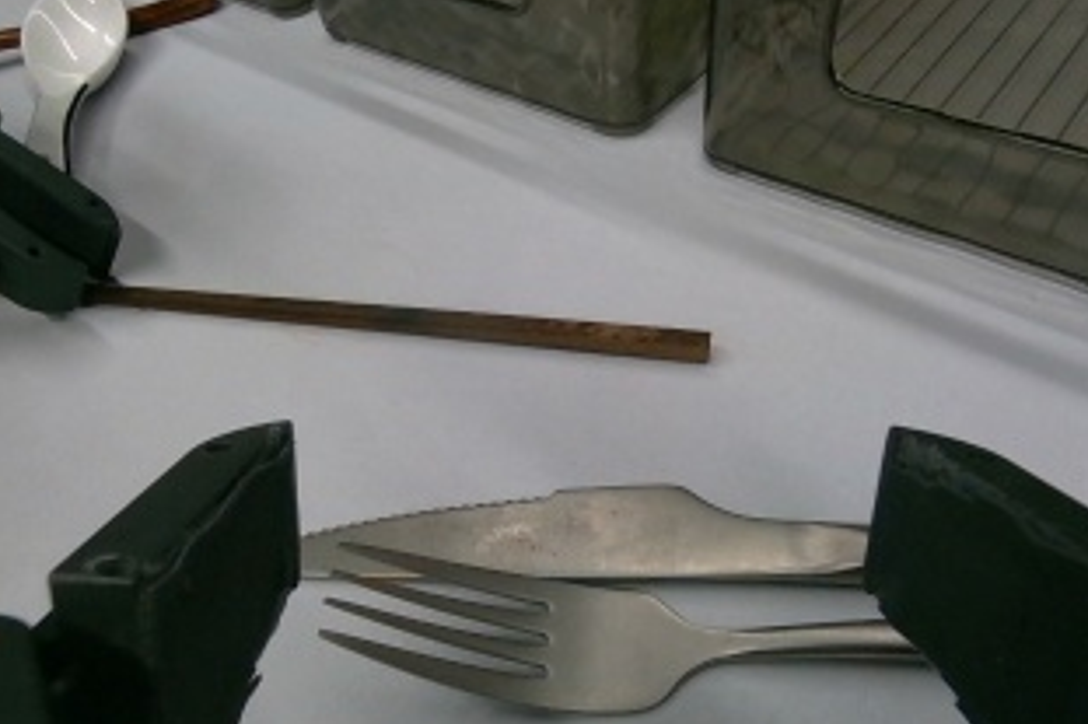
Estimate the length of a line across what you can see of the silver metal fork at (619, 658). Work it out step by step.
Actual size ≈ 2.1 cm
Edge pixels: (612, 711), (629, 593)
Apparent size = √((629 - 612)² + (711 - 593)²) = 119 px
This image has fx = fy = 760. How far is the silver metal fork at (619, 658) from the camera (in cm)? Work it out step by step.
Distance = focal length · actual size / apparent size = 760 · 2.1 / 119 = 13.4 cm
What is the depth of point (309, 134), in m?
0.256
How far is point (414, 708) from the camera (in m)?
0.133
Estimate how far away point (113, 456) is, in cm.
18.0
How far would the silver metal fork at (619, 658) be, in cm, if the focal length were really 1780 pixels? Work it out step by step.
Distance = focal length · actual size / apparent size = 1780 · 2.1 / 119 = 31.4 cm
